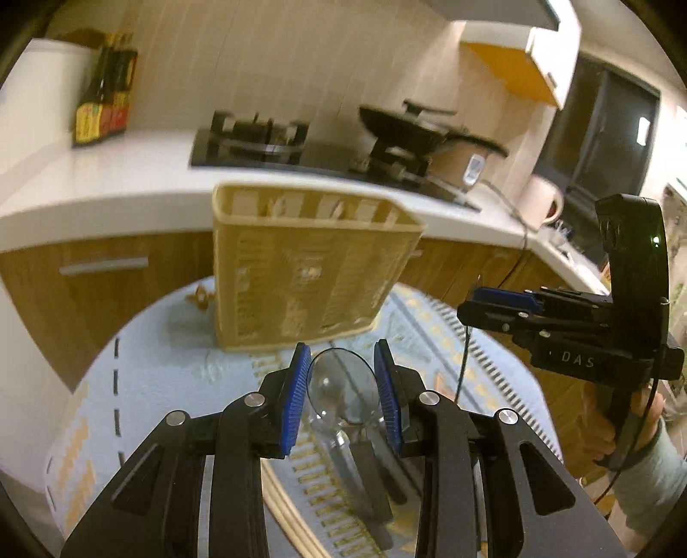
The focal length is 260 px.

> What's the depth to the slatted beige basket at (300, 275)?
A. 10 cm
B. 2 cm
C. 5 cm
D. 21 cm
D
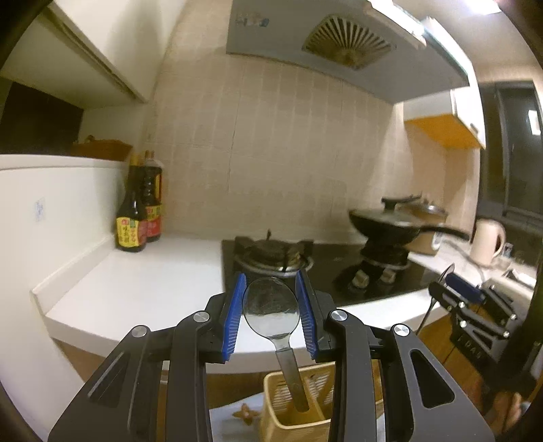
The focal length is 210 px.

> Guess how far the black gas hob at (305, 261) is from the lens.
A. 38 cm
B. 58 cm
B
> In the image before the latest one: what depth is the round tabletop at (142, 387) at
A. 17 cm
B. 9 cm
A
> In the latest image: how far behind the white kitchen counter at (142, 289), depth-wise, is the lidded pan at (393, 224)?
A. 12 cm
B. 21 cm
B
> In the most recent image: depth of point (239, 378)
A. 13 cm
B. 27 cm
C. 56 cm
B
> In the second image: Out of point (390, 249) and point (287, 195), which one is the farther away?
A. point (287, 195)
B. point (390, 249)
A
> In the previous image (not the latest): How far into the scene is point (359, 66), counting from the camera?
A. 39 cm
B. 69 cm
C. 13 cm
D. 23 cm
B
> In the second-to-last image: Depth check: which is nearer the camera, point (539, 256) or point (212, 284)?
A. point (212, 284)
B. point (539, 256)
A
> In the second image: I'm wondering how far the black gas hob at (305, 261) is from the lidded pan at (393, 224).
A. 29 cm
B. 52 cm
A
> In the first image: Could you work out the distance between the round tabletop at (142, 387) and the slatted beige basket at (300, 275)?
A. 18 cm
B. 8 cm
A
